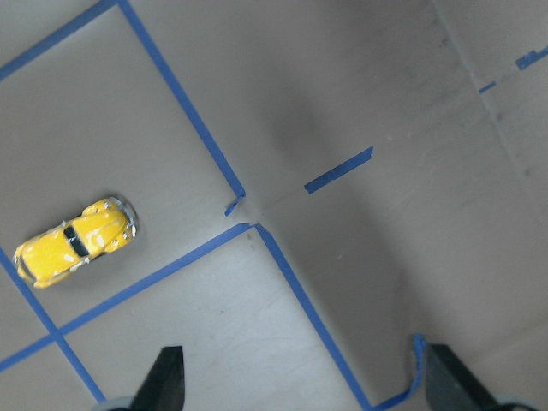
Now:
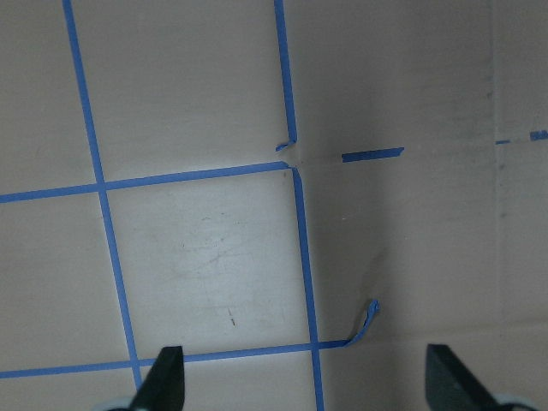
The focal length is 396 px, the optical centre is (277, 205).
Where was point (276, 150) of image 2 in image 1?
[227, 213]
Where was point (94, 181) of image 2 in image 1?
[46, 332]
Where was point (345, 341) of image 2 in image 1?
[403, 394]
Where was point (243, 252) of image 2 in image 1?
[242, 341]
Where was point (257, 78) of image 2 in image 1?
[168, 143]
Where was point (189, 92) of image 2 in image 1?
[102, 192]
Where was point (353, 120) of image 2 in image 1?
[298, 141]
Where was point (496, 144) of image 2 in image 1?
[480, 93]
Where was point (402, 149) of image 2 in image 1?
[372, 149]
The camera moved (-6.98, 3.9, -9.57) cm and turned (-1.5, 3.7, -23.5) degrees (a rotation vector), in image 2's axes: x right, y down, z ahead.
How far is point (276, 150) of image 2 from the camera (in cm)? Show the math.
In image 1: (227, 213)
Lens distortion: small
With the camera's turn undone = (227, 213) rotated by (1.5, -3.7, 23.5) degrees = (205, 177)
Disparity in x = 205 - 276 = -71 px
Pixels from centre = 205 - 277 = -72 px
Depth = (focal length * move right - pixels from centre * move ahead) / disparity = (396 * (-6.98) - (-72) * (-9.57)) / (-71) = (-2764.08 - 689.04) / (-71) = -3453.12 / (-71) = 48.6 cm
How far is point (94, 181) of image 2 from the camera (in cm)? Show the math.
In image 1: (46, 332)
Lens distortion: small
With the camera's turn undone = (46, 332) rotated by (1.5, -3.7, 23.5) degrees = (-19, 215)
Disparity in x = -19 - 94 = -113 px
Pixels from centre = -19 - 277 = -296 px
Depth = (focal length * move right - pixels from centre * move ahead) / disparity = (396 * (-6.98) - (-296) * (-9.57)) / (-113) = (-2764.08 - 2832.72) / (-113) = -5596.8 / (-113) = 49.5 cm
